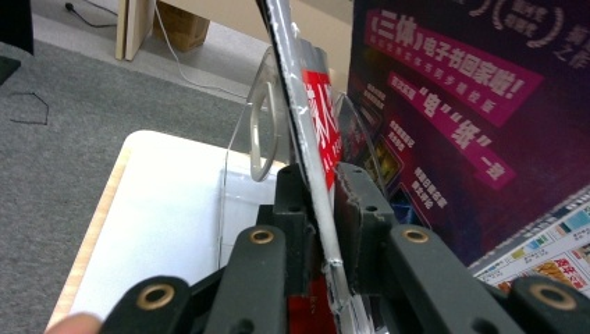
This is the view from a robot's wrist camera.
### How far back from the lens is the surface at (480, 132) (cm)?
13.2 cm

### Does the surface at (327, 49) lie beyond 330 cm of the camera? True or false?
False

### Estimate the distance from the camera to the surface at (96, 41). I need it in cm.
140.9 cm

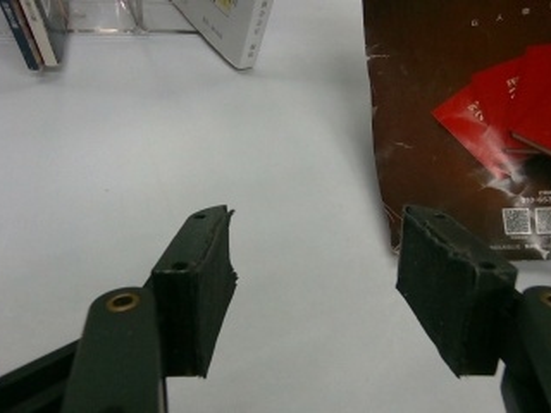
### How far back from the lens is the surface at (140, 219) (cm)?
19.2 cm

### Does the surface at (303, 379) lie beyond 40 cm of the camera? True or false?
False

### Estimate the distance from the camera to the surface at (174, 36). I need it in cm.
29.5 cm

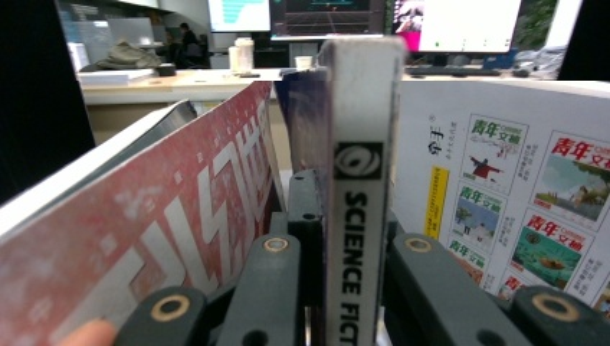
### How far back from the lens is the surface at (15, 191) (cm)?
96.4 cm

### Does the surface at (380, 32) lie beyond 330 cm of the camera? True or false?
False

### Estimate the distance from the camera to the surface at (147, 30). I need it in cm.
438.5 cm

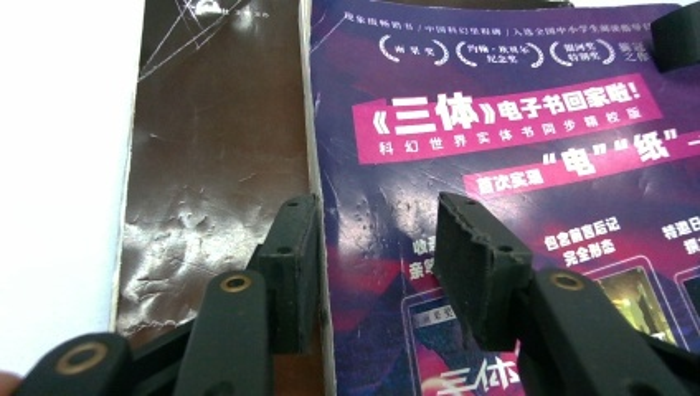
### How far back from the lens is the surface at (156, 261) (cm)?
10.2 cm

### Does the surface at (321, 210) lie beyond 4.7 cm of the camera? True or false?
True

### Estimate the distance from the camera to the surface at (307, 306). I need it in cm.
7.8 cm

